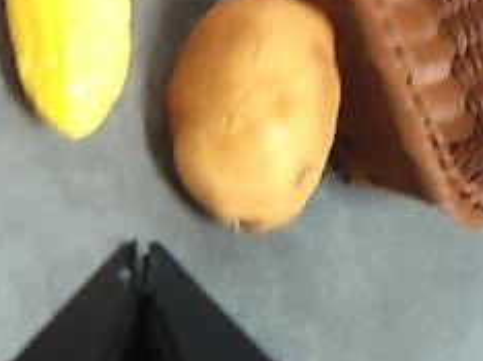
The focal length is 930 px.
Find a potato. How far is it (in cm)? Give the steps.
Location: (254, 83)
Edges: (168, 109), (337, 109)
Size in pixels = 337 − 168 = 169 px
Physical size ≈ 6.1 cm
Depth = focal length × physical size ÷ size in pixels = 930 × 6.1 ÷ 169 = 33.6 cm
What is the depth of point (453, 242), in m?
0.469
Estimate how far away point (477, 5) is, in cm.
51.6
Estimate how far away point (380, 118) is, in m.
0.381
